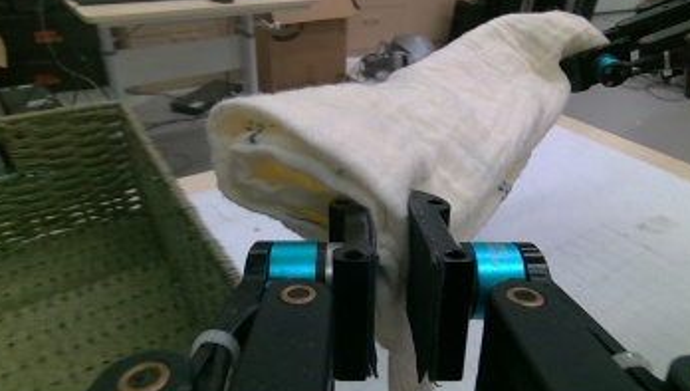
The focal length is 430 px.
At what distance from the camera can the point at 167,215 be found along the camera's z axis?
11.61 inches

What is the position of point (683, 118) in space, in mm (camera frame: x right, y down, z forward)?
(2019, -461, 2568)

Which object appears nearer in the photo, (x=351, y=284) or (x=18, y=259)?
(x=351, y=284)

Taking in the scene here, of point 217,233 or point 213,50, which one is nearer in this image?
point 217,233

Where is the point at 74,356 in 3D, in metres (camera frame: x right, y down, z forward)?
(-0.184, 0.109, 0.287)

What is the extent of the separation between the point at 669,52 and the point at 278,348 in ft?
0.952

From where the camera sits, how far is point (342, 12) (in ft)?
8.233

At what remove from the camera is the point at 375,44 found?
10.302 ft

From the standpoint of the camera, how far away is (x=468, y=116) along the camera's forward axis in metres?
0.183

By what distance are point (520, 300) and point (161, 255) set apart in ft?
1.181

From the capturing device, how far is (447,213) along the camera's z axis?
9.9 centimetres

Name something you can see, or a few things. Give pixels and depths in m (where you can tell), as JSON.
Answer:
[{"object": "cloth", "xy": [419, 137]}, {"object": "basket", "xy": [42, 296], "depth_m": 0.329}]

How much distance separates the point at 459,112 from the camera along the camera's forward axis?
18.1 cm

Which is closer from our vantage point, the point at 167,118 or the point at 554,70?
the point at 554,70

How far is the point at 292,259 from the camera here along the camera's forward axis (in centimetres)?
8.3

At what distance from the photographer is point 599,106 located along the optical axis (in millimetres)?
2654

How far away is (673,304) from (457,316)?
0.393 metres

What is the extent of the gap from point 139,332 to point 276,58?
2333 millimetres
